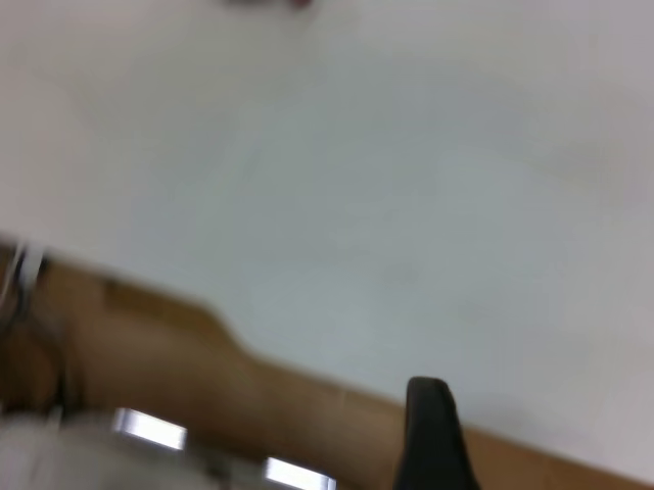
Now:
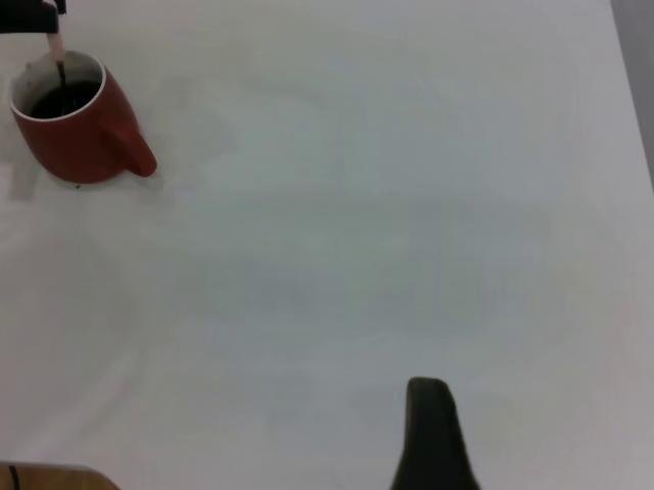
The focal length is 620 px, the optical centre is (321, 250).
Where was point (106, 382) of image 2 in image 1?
[235, 238]
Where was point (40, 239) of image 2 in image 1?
[189, 76]
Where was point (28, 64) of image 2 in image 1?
out of view
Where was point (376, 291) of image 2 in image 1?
[518, 207]
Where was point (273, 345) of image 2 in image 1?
[398, 240]
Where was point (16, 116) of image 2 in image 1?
out of view
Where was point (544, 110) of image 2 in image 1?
out of view
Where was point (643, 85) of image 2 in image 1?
out of view
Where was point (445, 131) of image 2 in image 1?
[649, 30]
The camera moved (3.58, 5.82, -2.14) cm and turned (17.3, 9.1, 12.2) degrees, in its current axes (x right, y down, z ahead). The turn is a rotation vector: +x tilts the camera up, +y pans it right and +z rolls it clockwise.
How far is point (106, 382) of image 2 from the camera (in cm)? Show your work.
In image 1: (235, 238)
Lens distortion: small
Corrected for the turn = (235, 238) rotated by (-17.3, -9.1, -12.2) degrees = (145, 464)
Disparity in y = 464 - 382 = 82 px
Pixels from centre = 464 - 250 = 214 px
Depth = (focal length * move down - pixels from centre * move ahead) / disparity = (620 * 5.82 - 214 * (-2.14)) / 82 = (3608.4 - (-457.96)) / 82 = 4066.36 / 82 = 49.6 cm
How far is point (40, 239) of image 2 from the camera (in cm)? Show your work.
In image 1: (189, 76)
Lens distortion: small
Corrected for the turn = (189, 76) rotated by (-17.3, -9.1, -12.2) degrees = (72, 306)
Disparity in y = 306 - 239 = 67 px
Pixels from centre = 306 - 250 = 56 px
Depth = (focal length * move down - pixels from centre * move ahead) / disparity = (620 * 5.82 - 56 * (-2.14)) / 67 = (3608.4 - (-119.84)) / 67 = 3728.24 / 67 = 55.6 cm
